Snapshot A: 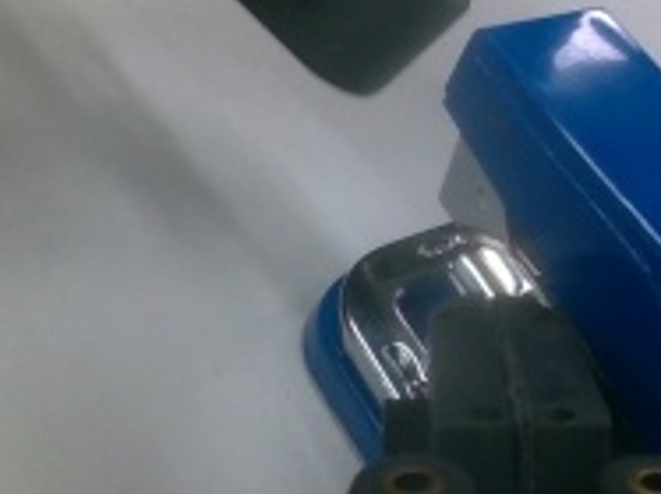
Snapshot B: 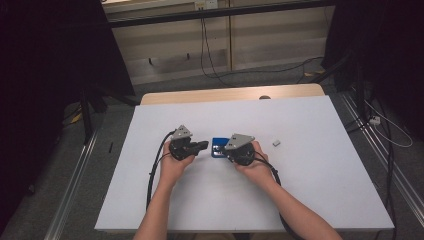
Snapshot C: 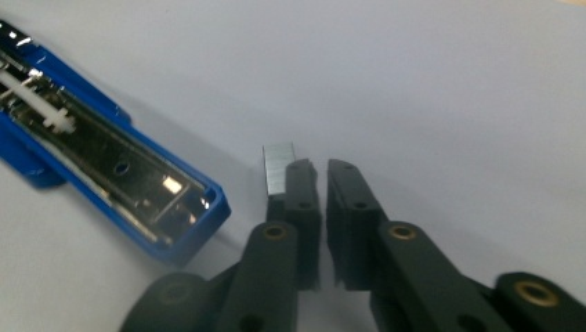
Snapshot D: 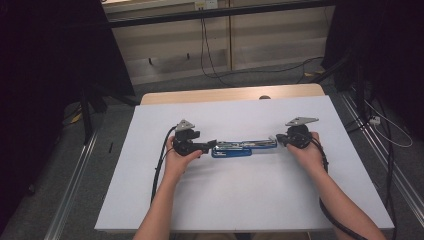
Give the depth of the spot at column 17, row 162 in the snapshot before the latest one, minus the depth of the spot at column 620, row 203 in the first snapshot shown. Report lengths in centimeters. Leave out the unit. 3.9
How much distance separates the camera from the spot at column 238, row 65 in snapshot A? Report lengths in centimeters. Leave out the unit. 18.9
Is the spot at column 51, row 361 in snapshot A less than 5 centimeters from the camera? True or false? False.
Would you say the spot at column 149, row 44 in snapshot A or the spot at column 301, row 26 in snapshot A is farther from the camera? spot at column 149, row 44 in snapshot A
